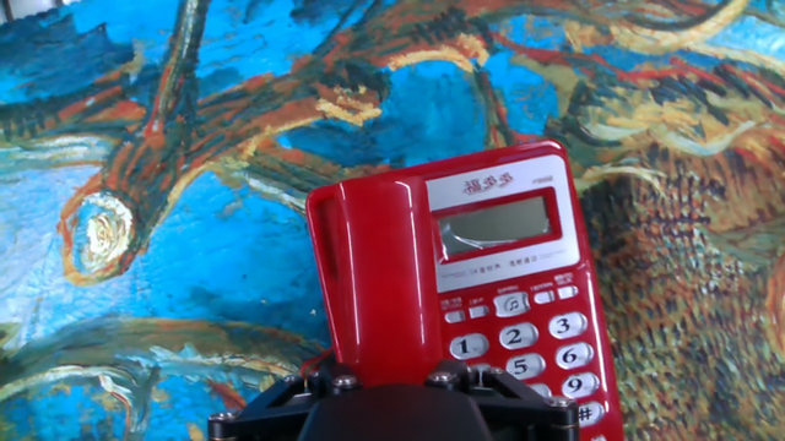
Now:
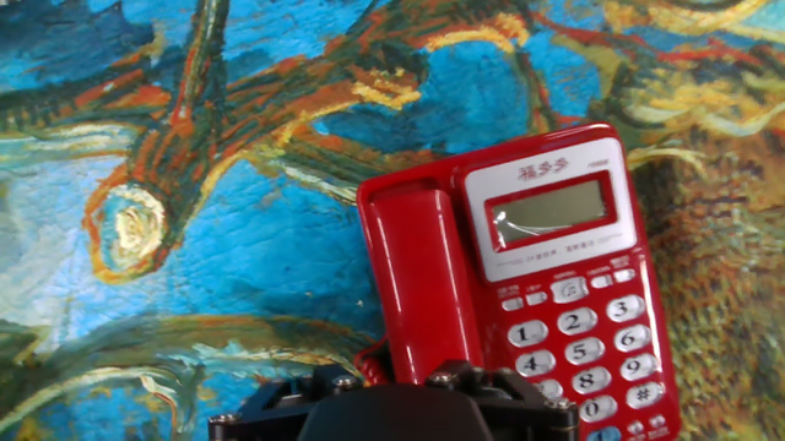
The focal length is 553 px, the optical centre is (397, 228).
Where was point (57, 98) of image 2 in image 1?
[42, 112]
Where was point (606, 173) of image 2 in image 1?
[551, 189]
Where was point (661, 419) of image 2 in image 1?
[602, 439]
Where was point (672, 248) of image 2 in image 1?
[628, 266]
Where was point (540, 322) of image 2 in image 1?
[482, 336]
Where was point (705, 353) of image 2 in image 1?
[662, 376]
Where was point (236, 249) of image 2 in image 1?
[197, 256]
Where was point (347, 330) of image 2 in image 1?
[300, 338]
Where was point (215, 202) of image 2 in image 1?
[179, 211]
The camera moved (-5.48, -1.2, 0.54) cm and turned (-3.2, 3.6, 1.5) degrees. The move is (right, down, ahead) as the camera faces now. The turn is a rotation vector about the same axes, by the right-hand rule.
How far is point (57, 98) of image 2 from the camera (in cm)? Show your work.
In image 1: (42, 112)
Lens distortion: small
With the camera's turn undone = (42, 112) rotated by (3.2, -3.6, -1.5) degrees = (-18, 84)
Shift in x = -18 - 57 = -75 px
Pixels from centre = -18 - 397 = -415 px
Depth = (focal length × move right - pixels from centre × move ahead) / shift = (553 × (-5.48) - (-415) × 0.54) / (-75) = (-3030.44 - (-224.1)) / (-75) = -2806.34 / (-75) = 37.4 cm
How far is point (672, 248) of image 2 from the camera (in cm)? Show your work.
In image 1: (628, 266)
Lens distortion: small
With the camera's turn undone = (628, 266) rotated by (3.2, -3.6, -1.5) degrees = (588, 229)
Shift in x = 588 - 672 = -84 px
Pixels from centre = 588 - 397 = 191 px
Depth = (focal length × move right - pixels from centre × move ahead) / shift = (553 × (-5.48) - 191 × 0.54) / (-84) = (-3030.44 - 103.14) / (-84) = -3133.58 / (-84) = 37.3 cm
